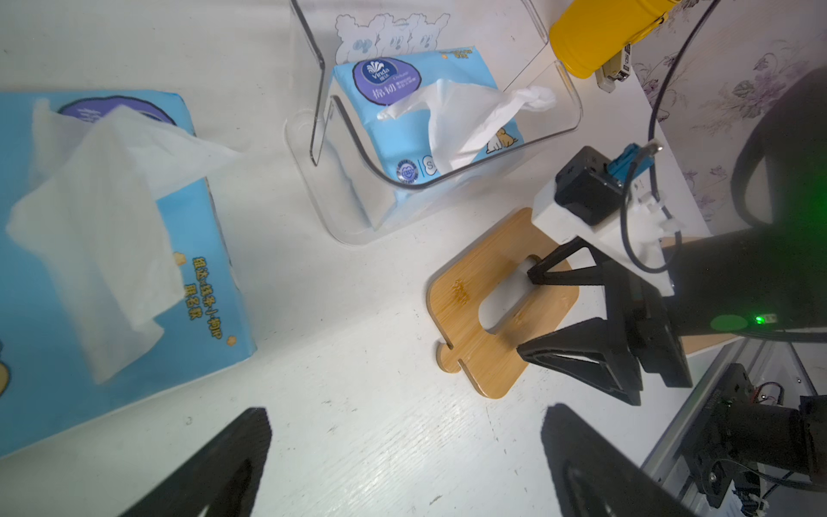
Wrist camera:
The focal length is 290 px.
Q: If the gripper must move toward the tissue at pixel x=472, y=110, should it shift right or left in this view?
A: Right
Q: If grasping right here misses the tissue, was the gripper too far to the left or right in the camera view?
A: Left
